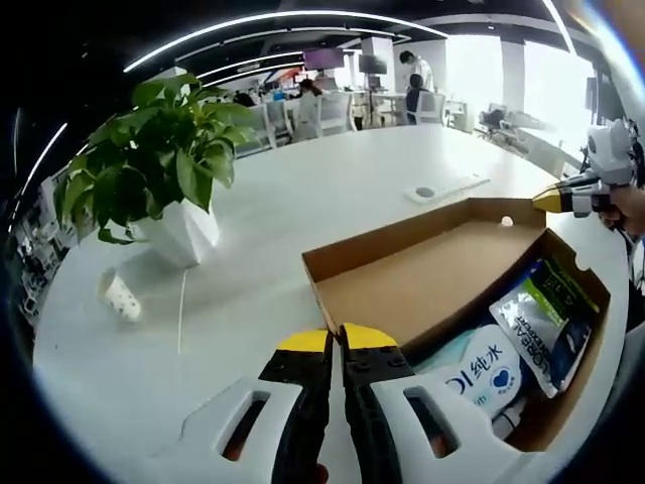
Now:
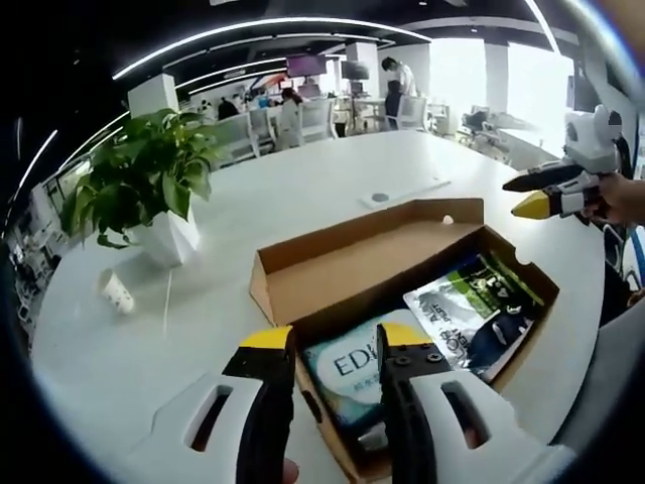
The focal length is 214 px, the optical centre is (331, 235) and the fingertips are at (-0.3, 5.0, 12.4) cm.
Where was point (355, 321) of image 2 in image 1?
[440, 339]
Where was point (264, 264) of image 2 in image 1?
[311, 270]
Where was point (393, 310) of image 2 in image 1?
[481, 324]
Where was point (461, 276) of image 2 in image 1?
[534, 284]
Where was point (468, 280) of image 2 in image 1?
[540, 288]
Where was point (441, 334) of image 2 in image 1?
[528, 348]
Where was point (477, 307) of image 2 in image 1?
[551, 316]
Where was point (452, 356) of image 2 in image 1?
[537, 371]
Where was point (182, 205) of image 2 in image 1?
[202, 192]
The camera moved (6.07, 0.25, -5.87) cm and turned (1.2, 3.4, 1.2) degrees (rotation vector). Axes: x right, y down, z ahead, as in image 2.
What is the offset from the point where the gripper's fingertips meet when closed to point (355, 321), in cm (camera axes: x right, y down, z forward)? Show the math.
Match in image 1: (440, 339)
Lens distortion: too large to triangulate
Estimated depth ≈ 20.3 cm
Right of the camera ≈ 2.4 cm
Down from the camera ≈ 8.7 cm
Offset = (right, down, depth) − fingertips = (2.4, 8.7, 20.3) − (-0.3, 5.0, 12.4) = (2.7, 3.7, 7.9) cm
Would the fingertips close on that exact spot? no
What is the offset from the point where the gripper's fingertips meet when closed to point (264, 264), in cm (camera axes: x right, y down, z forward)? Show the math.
Match in image 1: (311, 270)
Lens distortion: too large to triangulate
Estimated depth ≈ 30.6 cm
Right of the camera ≈ -10.0 cm
Down from the camera ≈ 4.4 cm
Offset = (right, down, depth) − fingertips = (-10.0, 4.4, 30.6) − (-0.3, 5.0, 12.4) = (-9.7, -0.6, 18.2) cm
Would the fingertips close on that exact spot? no
